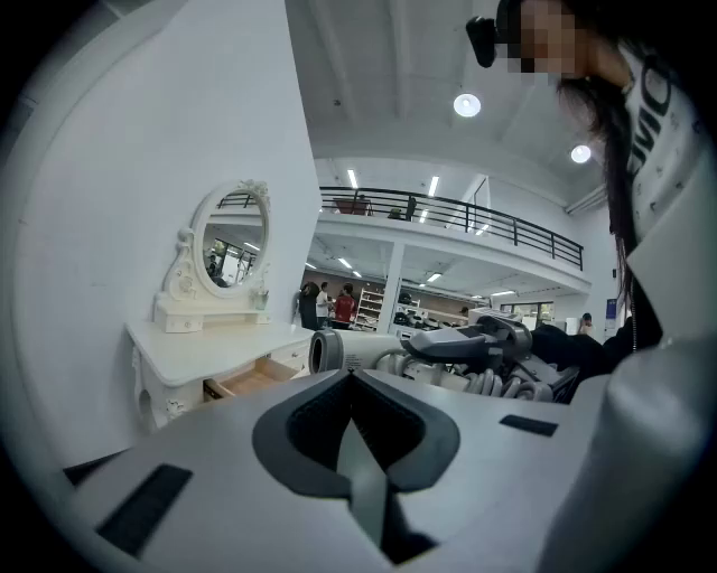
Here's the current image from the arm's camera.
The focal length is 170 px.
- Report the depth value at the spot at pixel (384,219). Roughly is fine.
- Approx. 3.25 m
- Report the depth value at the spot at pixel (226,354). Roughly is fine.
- Approx. 0.49 m
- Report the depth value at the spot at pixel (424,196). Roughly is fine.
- Approx. 3.53 m
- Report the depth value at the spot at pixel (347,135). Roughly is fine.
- Approx. 3.23 m
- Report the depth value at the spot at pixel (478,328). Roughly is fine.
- Approx. 0.16 m
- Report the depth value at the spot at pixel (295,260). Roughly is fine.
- Approx. 1.46 m
